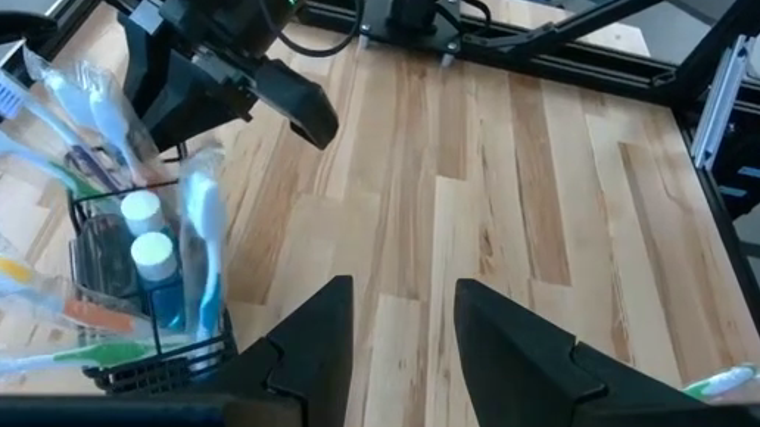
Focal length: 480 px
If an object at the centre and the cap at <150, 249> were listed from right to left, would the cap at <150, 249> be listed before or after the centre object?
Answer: after
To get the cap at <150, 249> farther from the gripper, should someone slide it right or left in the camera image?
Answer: left
